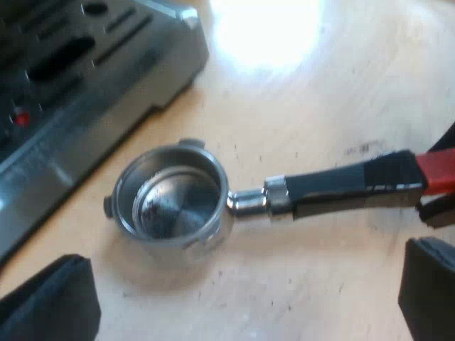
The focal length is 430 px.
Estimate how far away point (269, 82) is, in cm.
38.1
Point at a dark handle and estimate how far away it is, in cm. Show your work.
Pixel: (389, 180)
Edge pixels: (292, 204), (423, 174)
Apparent span = √((423 - 292)² + (204 - 174)²) = 134 px
Physical span ≈ 7.0 cm
Distance = focal length · physical span / apparent span = 430 · 7.0 / 134 = 22.5 cm
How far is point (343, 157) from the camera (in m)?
0.34
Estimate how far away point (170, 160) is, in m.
0.25
